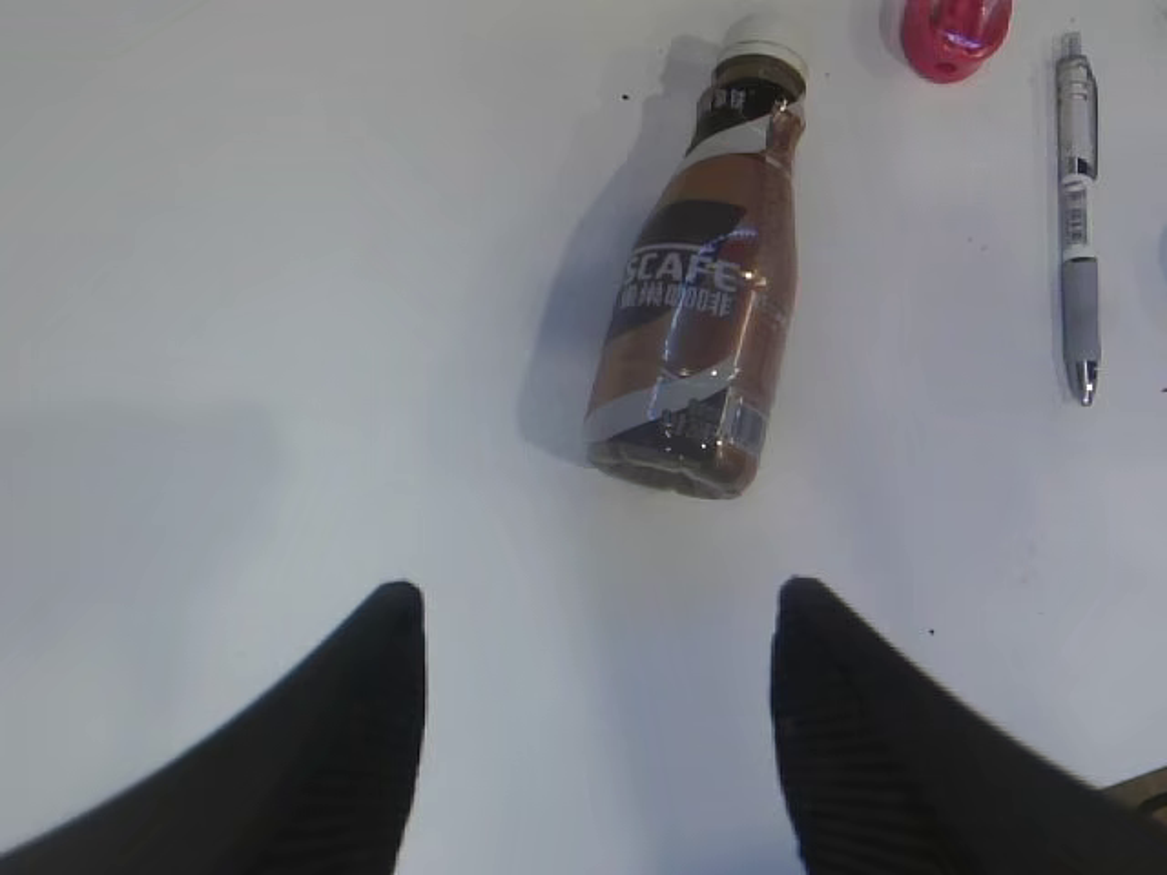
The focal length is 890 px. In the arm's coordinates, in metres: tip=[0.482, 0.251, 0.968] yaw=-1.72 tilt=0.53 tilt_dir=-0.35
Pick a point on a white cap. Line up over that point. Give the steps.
White cap: at (768, 35)
Going straight down, the gripper lands at: (526, 580)
Offset right in the image ≈ 0.077 m
Offset up in the image ≈ 0.186 m
Image right, in the arm's axes = (cos(yaw), sin(yaw)) = (cos(-1.72), sin(-1.72)) = (-0.149, -0.989)
Image up, in the arm's axes = (-sin(yaw), cos(yaw)) = (0.989, -0.149)
Move = offset right × image right + offset up × image up = 0.077 × (-0.149, -0.989) + 0.186 × (0.989, -0.149) = (0.172, -0.104) m
New position = tip + move = (0.482, 0.251) + (0.172, -0.104) = (0.654, 0.147) m
Length of the move = √(0.172² + (-0.104)²) = 0.201 m
Already lined up (within 0.02 m)? 0.201 ≥ 0.02, so no
